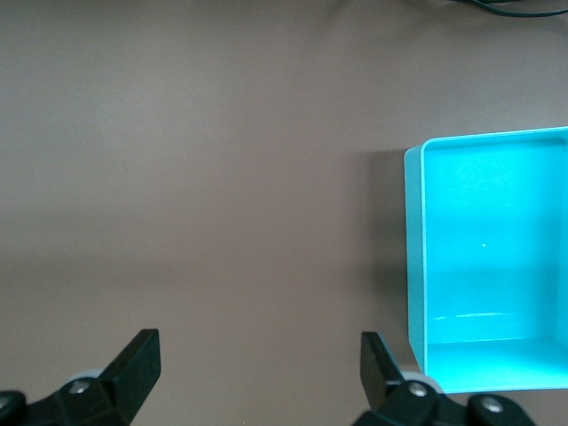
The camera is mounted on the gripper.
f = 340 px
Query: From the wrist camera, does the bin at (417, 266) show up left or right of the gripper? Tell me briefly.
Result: To center on the bin at (417, 266), the arm must translate right.
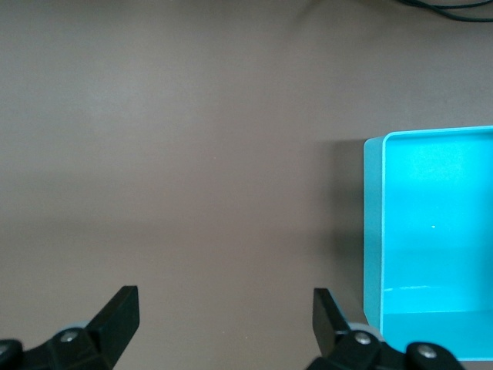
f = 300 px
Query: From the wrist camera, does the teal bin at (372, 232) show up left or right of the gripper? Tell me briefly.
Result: To center on the teal bin at (372, 232), the arm must translate right.
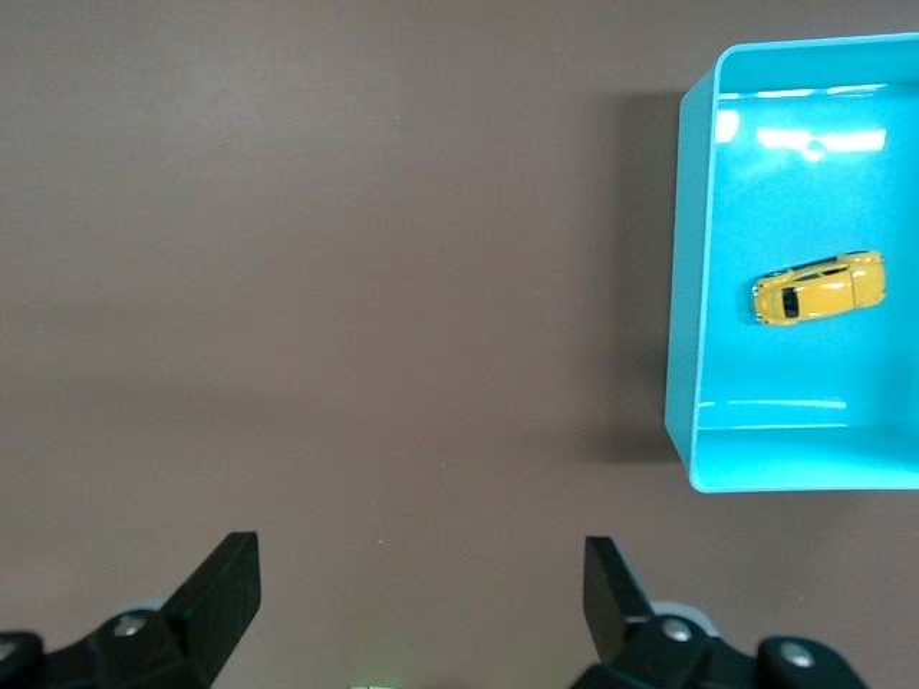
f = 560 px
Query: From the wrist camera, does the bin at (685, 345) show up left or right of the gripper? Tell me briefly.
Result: To center on the bin at (685, 345), the arm must translate right.
